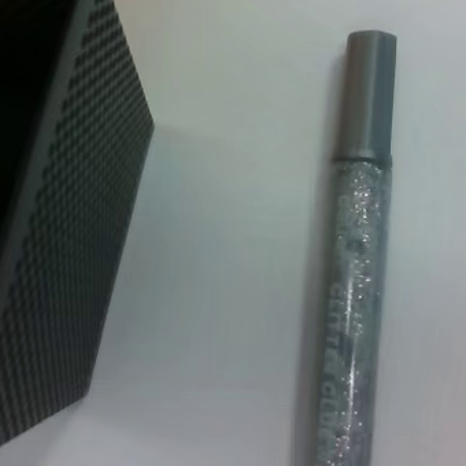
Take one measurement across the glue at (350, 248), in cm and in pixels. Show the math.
True span: about 1.2 cm
Edge pixels: (330, 247), (385, 251)
Span in pixels = sqrt((385 - 330)^2 + (251 - 247)^2) = 55 px
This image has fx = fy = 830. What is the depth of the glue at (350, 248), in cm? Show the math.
Depth = focal length * true span / span in pixels = 830 * 1.2 / 55 = 18.1 cm
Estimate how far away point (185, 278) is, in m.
0.20
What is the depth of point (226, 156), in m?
0.21
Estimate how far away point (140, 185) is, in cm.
21.1
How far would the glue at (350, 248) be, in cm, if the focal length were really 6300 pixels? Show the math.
Depth = focal length * true span / span in pixels = 6300 * 1.2 / 55 = 137.5 cm
